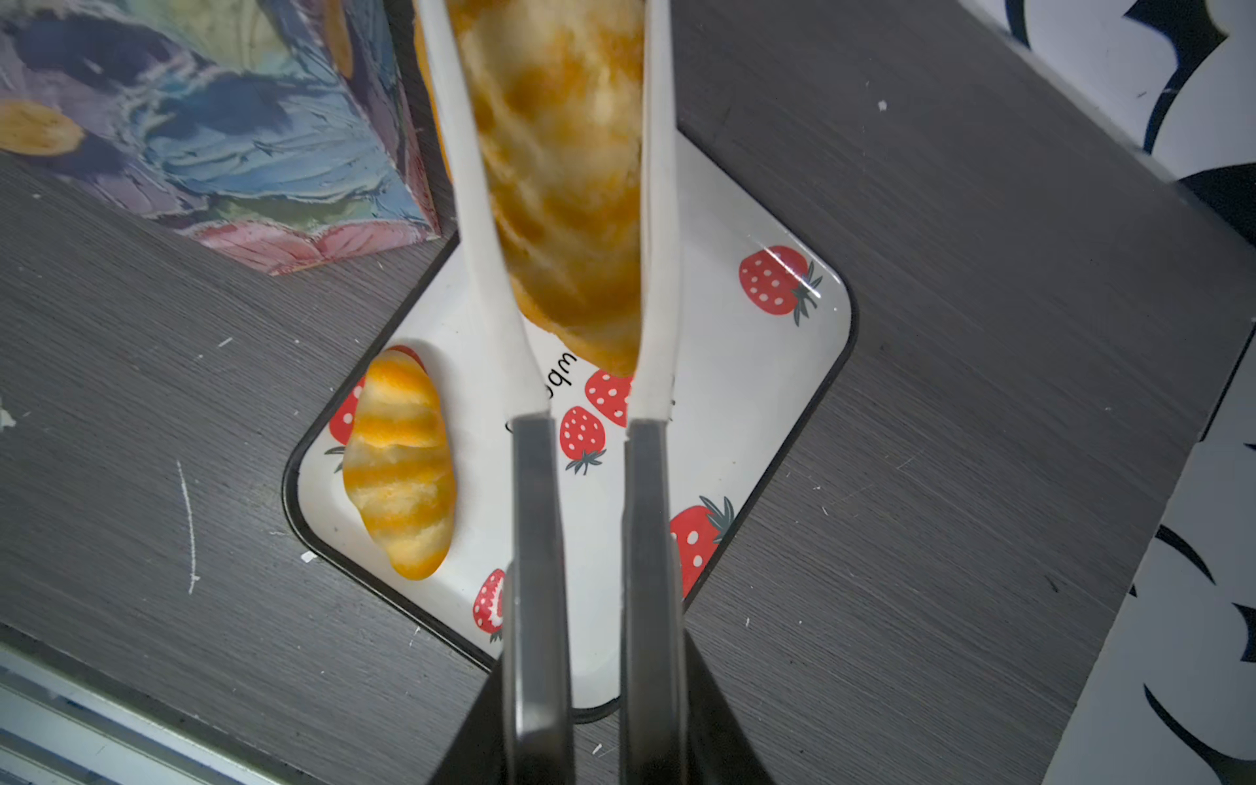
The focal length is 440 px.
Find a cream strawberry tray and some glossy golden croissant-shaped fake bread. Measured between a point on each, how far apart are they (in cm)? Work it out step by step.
Cream strawberry tray: pixel (769, 306), depth: about 32.8 cm
Glossy golden croissant-shaped fake bread: pixel (399, 464), depth: about 25.7 cm
Gap in the image plane: about 26.3 cm
Depth gap = 32.8 - 25.7 = 7.1 cm
Straight-line distance = sqrt(gap in the image plane^2 + depth gap^2) = sqrt(26.3^2 + 7.1^2) = 27.2 cm
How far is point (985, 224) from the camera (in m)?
0.358
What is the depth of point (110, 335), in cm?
27.4
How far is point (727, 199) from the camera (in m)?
0.318
